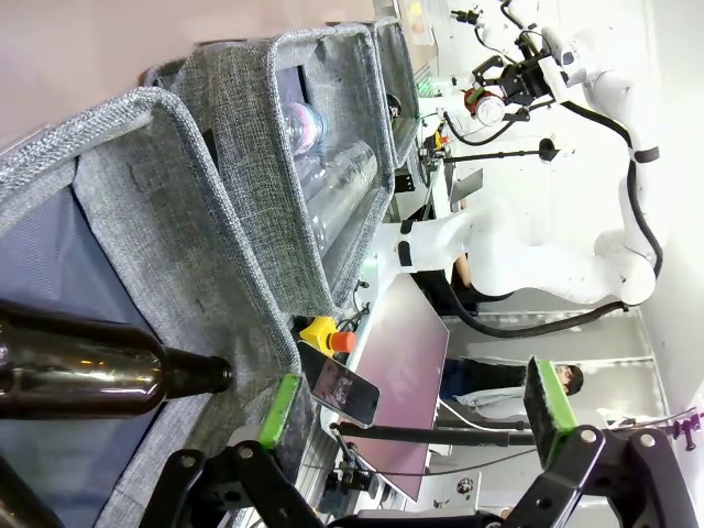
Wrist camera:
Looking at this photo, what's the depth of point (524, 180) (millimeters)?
3203 mm
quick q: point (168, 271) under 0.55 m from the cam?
yes
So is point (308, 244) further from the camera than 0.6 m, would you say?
no
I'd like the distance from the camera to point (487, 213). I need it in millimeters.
777 mm
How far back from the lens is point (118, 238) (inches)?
8.6 in
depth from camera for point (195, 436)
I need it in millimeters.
267 mm
